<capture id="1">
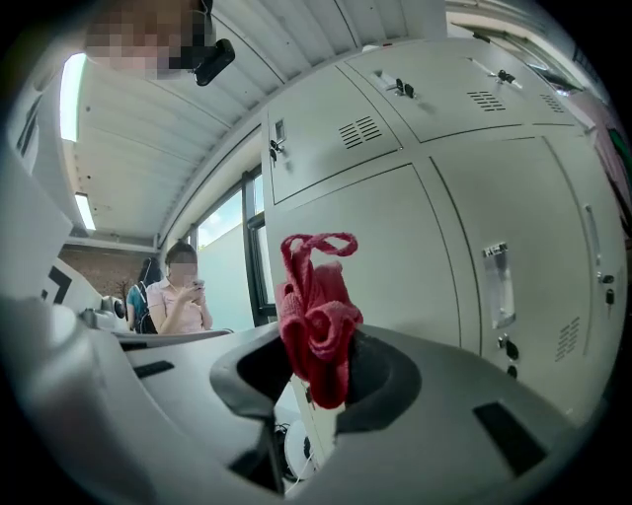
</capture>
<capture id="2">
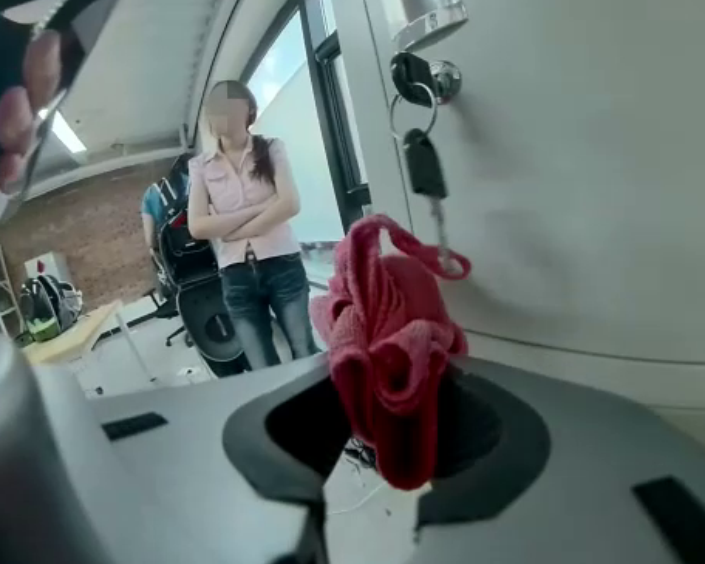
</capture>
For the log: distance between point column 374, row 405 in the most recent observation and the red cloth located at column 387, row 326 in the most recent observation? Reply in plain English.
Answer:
About 1.1 inches, straight-line.
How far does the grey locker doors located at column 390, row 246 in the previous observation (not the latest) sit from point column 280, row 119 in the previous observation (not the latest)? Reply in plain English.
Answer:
About 17.4 inches, straight-line.
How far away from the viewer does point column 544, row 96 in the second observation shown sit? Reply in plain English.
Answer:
Close to 2.1 inches.
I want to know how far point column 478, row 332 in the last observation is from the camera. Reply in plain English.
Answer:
It's roughly 5.1 inches from the lens.
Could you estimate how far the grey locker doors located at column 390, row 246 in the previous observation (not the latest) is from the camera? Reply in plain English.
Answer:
The grey locker doors located at column 390, row 246 in the previous observation (not the latest) sits about 7.5 inches away.
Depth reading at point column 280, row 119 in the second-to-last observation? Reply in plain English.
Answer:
I'd say 13.3 inches.
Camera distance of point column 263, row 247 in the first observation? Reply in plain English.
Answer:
Roughly 53.2 inches.
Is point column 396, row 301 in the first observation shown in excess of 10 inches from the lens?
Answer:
no
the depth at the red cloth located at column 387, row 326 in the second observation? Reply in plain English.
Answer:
Maybe 3.6 inches.
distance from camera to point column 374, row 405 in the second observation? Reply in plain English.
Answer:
Point column 374, row 405 in the second observation sits about 3.1 inches away.
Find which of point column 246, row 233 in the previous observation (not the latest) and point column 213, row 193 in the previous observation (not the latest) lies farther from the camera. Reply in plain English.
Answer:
Farther: point column 213, row 193 in the previous observation (not the latest)
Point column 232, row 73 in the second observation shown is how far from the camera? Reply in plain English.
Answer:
I'd estimate 65.8 inches.
